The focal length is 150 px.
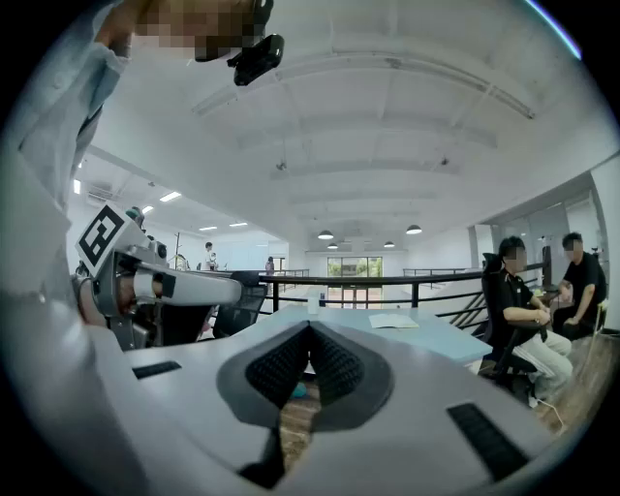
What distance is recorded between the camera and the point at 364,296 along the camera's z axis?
7.71 metres

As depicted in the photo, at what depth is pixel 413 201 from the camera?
4.57 metres

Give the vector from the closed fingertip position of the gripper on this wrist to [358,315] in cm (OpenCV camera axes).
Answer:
(35.7, 45.5, 91.4)

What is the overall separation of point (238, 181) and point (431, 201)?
6332mm

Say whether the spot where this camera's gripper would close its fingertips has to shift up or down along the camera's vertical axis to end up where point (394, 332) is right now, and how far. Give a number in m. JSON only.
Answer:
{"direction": "down", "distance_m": 0.403}

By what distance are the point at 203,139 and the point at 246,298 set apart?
9.322ft

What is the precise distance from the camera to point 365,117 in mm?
2020

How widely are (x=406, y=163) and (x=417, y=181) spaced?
868 millimetres

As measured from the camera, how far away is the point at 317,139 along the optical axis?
272.1 cm

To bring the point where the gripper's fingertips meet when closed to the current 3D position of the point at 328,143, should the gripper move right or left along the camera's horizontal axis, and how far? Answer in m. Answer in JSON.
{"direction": "right", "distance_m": 0.369}

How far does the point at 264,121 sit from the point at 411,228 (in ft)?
16.42

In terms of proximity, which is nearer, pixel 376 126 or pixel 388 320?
pixel 388 320

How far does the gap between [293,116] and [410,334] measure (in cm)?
332.7

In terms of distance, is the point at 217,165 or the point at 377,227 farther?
the point at 377,227

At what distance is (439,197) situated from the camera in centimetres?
409.0

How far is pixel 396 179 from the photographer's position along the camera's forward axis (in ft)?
12.50

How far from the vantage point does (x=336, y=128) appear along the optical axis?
89.21 inches

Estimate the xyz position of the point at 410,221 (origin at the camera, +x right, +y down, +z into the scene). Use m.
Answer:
(4.472, -1.250, 5.894)

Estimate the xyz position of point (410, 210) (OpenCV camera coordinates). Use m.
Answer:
(4.071, -1.584, 5.317)

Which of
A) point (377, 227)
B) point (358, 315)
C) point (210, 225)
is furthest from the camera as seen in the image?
point (377, 227)

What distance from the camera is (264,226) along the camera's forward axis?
4206 mm

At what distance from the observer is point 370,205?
5.28m

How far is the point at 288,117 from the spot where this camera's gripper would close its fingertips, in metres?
3.20

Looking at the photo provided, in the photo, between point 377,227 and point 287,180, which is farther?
point 377,227

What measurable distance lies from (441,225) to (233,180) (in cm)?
650.5

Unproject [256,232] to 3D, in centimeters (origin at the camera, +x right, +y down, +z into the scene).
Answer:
(-241.0, -70.5, 594.0)

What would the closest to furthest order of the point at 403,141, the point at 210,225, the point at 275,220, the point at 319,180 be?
the point at 403,141, the point at 319,180, the point at 275,220, the point at 210,225
